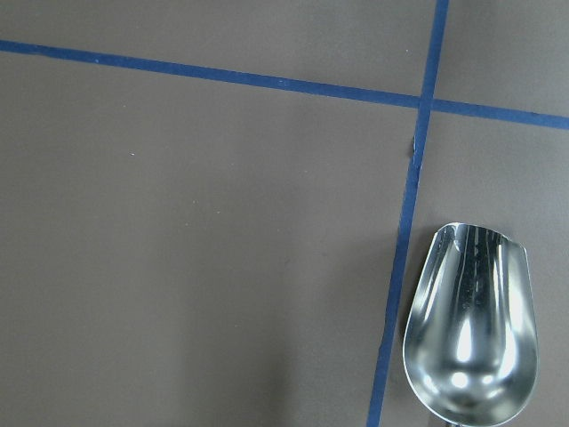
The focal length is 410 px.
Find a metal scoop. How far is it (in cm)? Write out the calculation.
Pixel: (471, 334)
Edge pixels: (406, 324), (535, 324)
Span in pixels = 535 − 406 = 129 px
Actual span ≈ 9.8 cm
Depth = focal length × actual span / span in pixels = 410 × 9.8 / 129 = 31.1 cm
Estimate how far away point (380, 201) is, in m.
0.343
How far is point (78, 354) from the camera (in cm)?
36.0
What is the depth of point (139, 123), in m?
0.358
